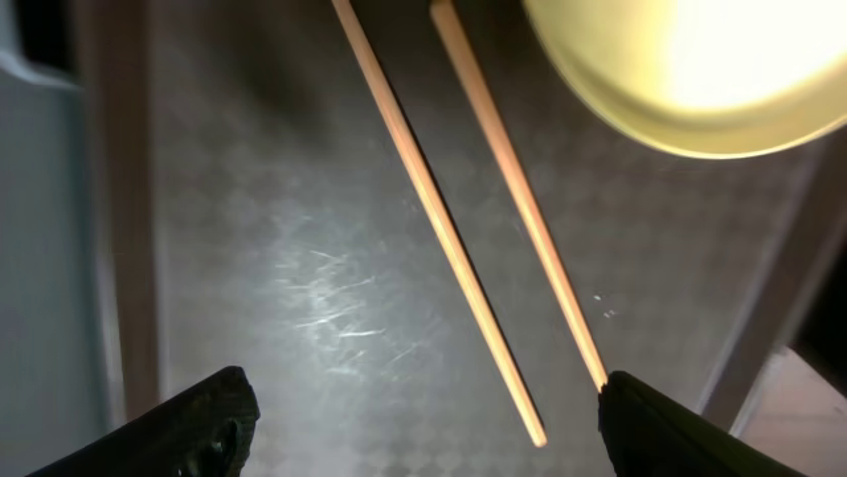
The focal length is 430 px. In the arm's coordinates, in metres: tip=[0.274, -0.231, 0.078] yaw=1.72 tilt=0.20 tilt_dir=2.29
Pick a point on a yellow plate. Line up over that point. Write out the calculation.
Yellow plate: at (712, 74)
Going straight down, the gripper lands at: (389, 250)
Error right in the picture ~ 0.127 m
Error up in the picture ~ 0.068 m
Picture right, in the arm's axes = (cos(yaw), sin(yaw)) = (cos(1.72), sin(1.72)) = (-0.149, 0.989)
Picture up, in the arm's axes = (-sin(yaw), cos(yaw)) = (-0.989, -0.149)
Move = error right * picture right + error up * picture up = 0.127 * (-0.149, 0.989) + 0.068 * (-0.989, -0.149) = (-0.086, 0.115) m
Target = tip + move = (0.274, -0.231) + (-0.086, 0.115) = (0.188, -0.116) m
Distance to move = sqrt((-0.086)**2 + 0.115**2) = 0.144 m
Lined up to begin with (within 0.02 m)? 0.144 >= 0.02, so no
